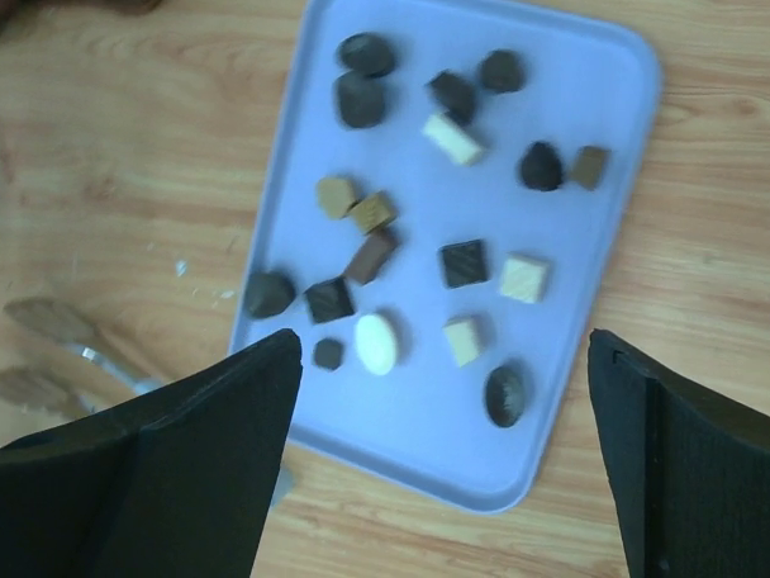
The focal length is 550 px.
Hey, how wide's the round dark chocolate at column 367, row 52, in cm?
=> 3.4 centimetres.
how wide is the ribbed dark square at column 460, row 255, more than 4 centimetres?
=> No.
distance the round dark chocolate at column 367, row 52 and the tray at column 400, row 422
In cm, please.
=> 23.5 centimetres.
I want to know how far the round dark chocolate at column 367, row 52 is from the camera. In cm, please.
=> 32.2 centimetres.
